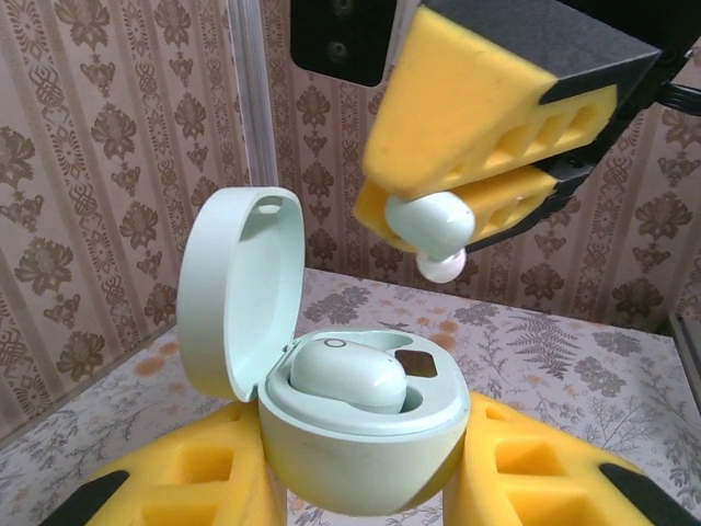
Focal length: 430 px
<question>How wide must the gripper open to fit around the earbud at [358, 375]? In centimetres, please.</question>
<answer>1.1</answer>
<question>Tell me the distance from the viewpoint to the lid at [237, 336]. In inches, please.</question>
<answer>3.6</answer>
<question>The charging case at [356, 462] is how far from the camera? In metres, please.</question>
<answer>0.069</answer>
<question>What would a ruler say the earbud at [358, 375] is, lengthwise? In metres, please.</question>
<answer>0.022</answer>
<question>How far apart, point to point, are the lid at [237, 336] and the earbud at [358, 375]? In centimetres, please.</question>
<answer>3.1</answer>
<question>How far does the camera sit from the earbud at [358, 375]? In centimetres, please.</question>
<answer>7.6</answer>
